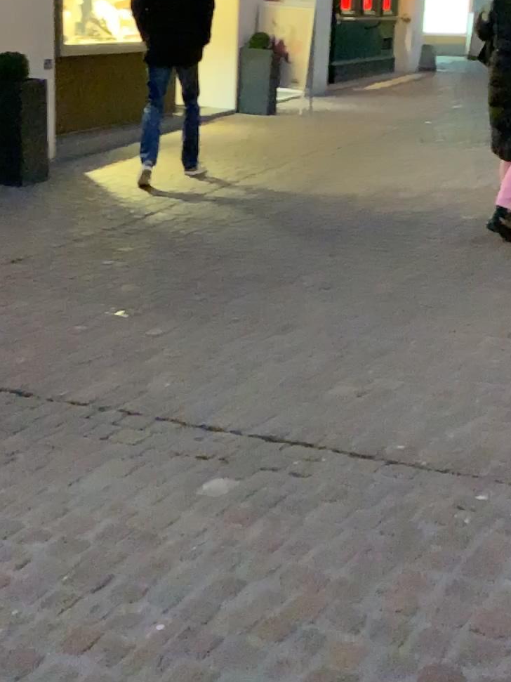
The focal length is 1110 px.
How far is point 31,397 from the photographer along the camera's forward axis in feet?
12.1

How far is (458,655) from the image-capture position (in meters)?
2.22

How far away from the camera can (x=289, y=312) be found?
4590 millimetres

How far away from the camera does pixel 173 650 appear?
227 cm

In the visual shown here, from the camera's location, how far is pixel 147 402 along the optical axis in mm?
3622

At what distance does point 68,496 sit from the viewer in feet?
9.71

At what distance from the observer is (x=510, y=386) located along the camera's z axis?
12.1 ft

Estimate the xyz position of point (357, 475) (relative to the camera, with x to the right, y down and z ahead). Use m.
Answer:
(0.28, 0.36, 3.05)

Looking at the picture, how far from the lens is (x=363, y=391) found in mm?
3681

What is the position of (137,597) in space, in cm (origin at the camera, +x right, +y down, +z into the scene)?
(-26, 55, 247)

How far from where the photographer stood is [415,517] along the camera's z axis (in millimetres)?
2799
